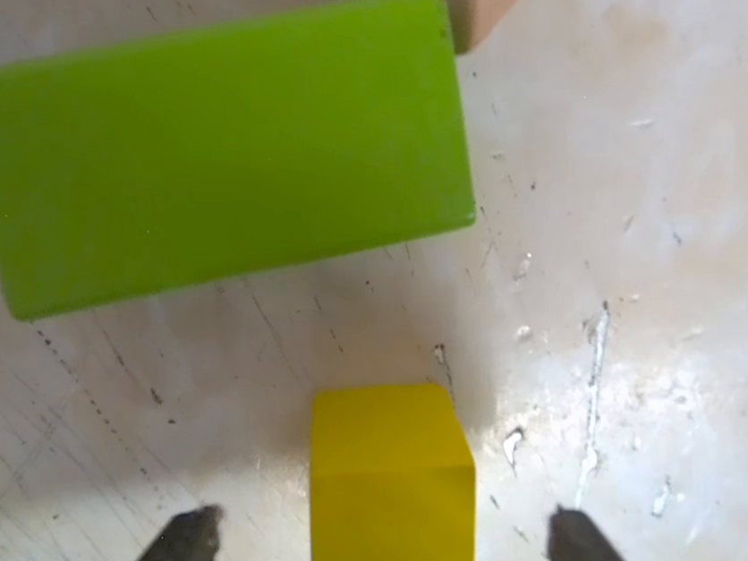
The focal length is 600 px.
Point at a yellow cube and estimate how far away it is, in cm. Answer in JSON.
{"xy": [392, 457], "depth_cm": 9.4}
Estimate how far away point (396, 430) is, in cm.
9.9
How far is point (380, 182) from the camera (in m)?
0.07
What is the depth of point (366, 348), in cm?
11.0
